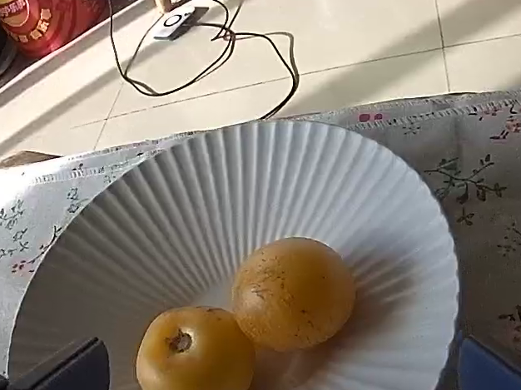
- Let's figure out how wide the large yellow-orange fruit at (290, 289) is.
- 4.7 cm or so.
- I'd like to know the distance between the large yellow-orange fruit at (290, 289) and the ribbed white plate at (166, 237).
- Roughly 10.5 cm in a straight line.
